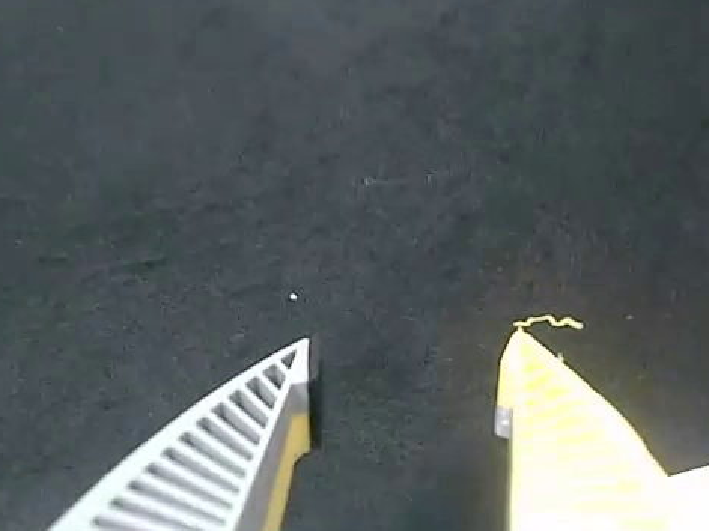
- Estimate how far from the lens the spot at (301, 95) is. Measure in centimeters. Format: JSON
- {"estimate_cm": 24.7}
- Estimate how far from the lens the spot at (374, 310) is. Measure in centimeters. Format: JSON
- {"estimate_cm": 21.2}
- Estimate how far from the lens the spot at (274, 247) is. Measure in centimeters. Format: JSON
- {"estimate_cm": 22.0}
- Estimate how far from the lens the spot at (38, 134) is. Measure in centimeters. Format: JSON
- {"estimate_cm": 23.5}
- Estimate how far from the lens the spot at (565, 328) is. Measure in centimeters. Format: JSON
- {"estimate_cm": 21.2}
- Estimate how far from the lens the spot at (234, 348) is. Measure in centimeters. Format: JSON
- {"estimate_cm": 20.5}
